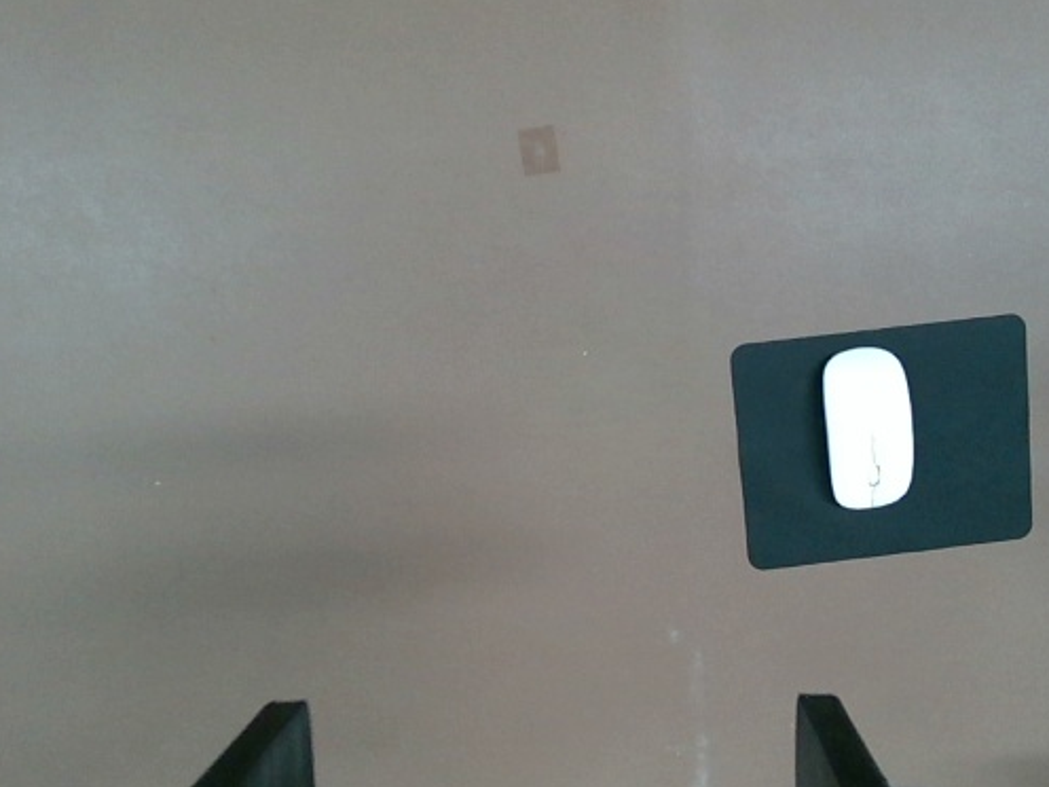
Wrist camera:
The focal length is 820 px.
need width of the mouse at 868,405
Give it in inches.
approx. 2.2 inches
the depth at the mouse at 868,405? Give it in inches.
approx. 21.9 inches
What size is the mouse at 868,405 along its longest edge? Give it in inches.
approx. 4.4 inches
